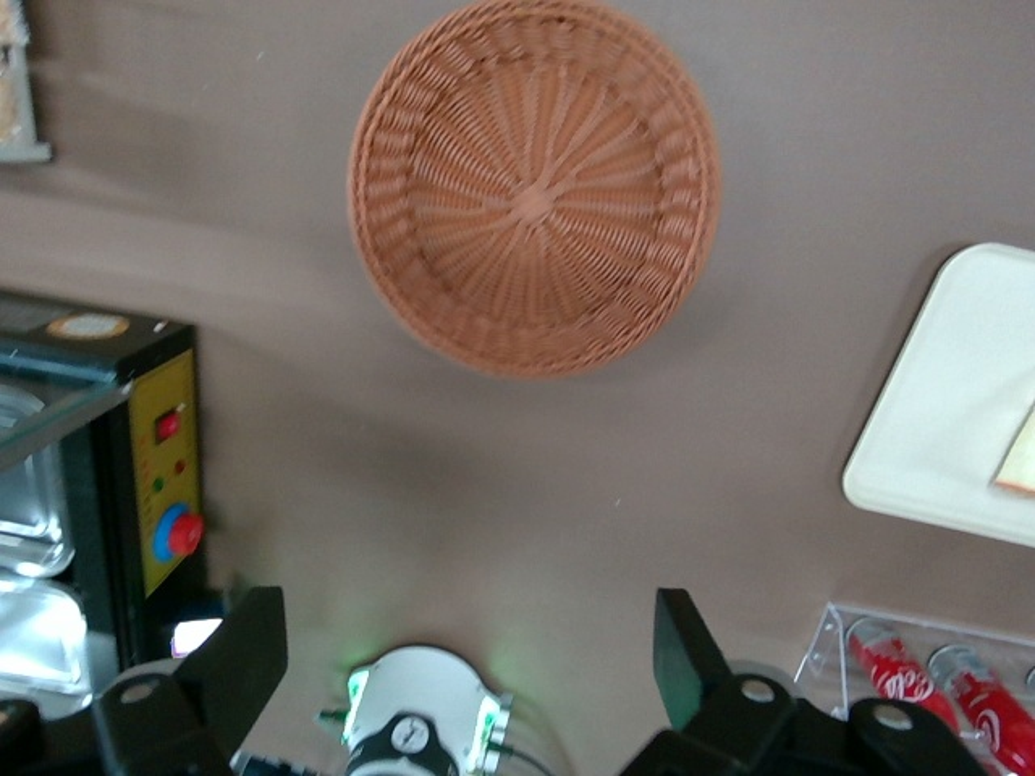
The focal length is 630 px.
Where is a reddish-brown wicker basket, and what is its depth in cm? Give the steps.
Pixel: (534, 202)
Opposite edges: (351, 188), (718, 188)
Apparent size = 718 - 351 = 367 px
Actual size ~ 28.9 cm
Distance from the camera = focal length * actual size / apparent size = 630 * 28.9 / 367 = 49.6 cm
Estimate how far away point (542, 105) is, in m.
0.51
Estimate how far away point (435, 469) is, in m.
0.66
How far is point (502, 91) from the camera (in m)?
0.51
